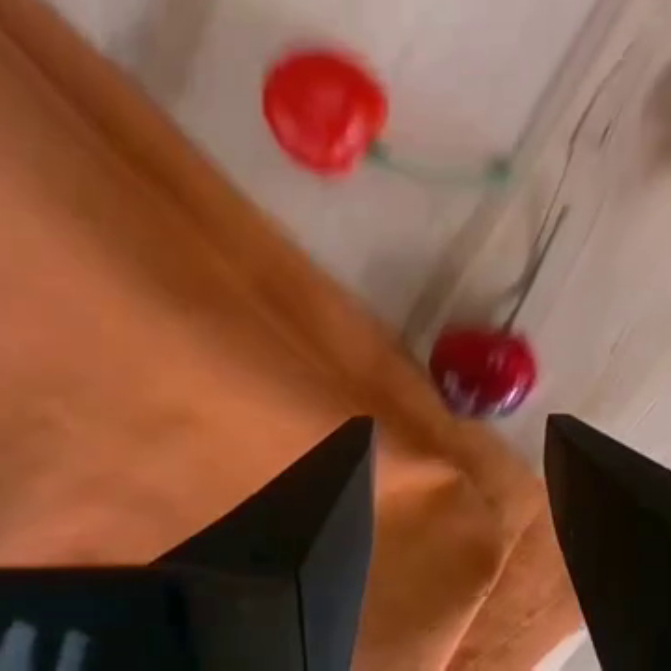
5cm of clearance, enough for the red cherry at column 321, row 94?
Yes.
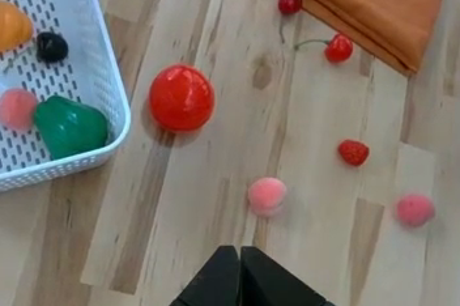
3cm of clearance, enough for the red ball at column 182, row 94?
No.
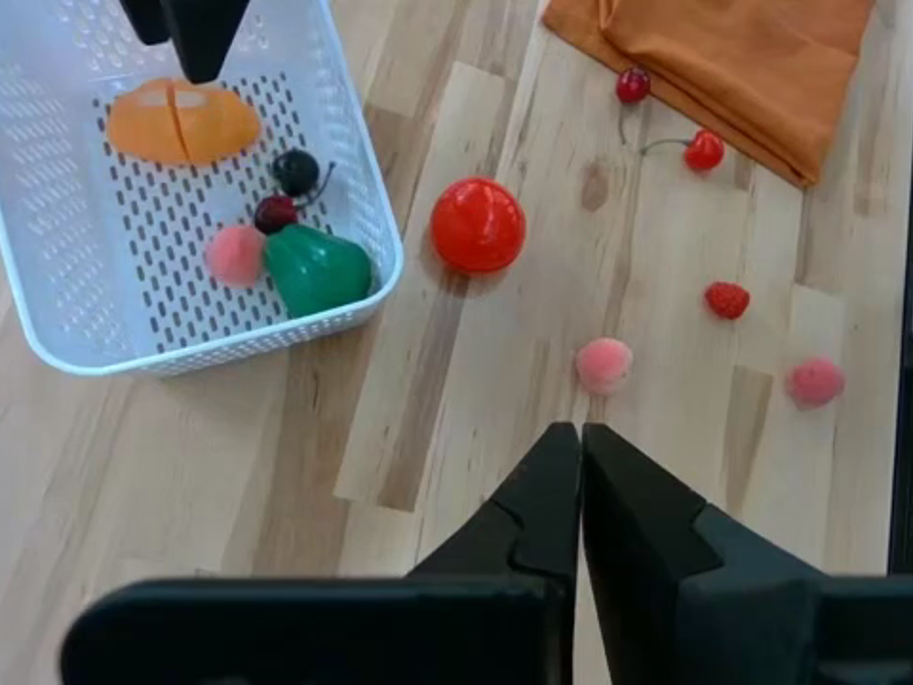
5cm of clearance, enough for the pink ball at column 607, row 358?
Yes.
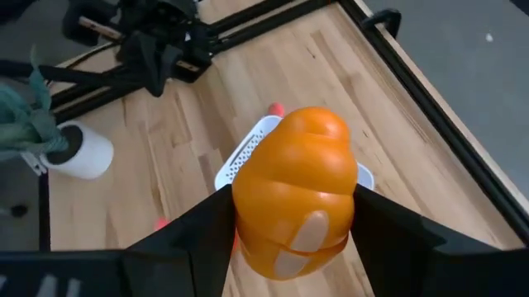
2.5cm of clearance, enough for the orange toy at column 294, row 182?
No.
